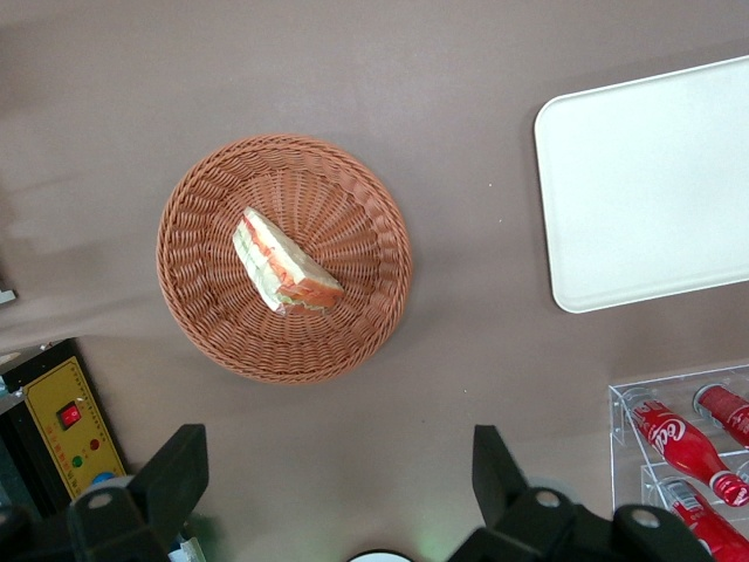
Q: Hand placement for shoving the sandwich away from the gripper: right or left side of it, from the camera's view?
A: Right.
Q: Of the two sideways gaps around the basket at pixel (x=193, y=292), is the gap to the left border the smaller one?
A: Yes.
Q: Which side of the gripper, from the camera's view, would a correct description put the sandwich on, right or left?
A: Left.
